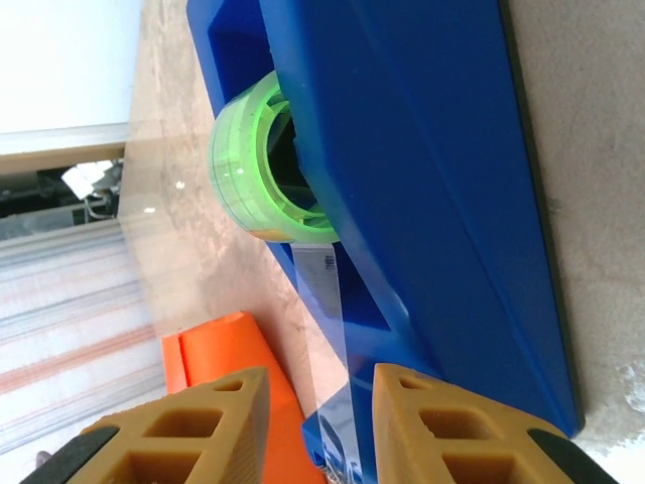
- the green roll depth: 0.08 m
- the green roll span: 0.03 m
